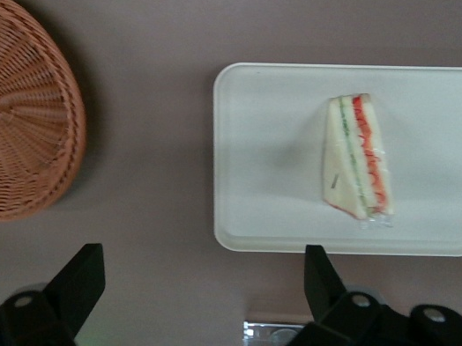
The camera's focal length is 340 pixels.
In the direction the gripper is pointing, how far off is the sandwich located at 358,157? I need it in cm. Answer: Around 21.5 centimeters to go.
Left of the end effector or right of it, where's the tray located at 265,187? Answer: My answer: right.
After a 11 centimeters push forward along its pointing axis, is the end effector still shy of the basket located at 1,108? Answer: yep
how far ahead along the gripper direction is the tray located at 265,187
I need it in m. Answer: Close to 0.292 meters.
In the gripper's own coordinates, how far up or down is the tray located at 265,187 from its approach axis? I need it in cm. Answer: The gripper's vertical error to the tray located at 265,187, expressed in its own frame, is 6.1 centimeters down.
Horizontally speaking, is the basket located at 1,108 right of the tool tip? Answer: nope
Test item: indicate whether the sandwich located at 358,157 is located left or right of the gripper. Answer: From what I can see, right.
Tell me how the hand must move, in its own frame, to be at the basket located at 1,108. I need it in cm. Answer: It's 27.2 centimeters left, 4.7 centimeters up and 26.8 centimeters forward.
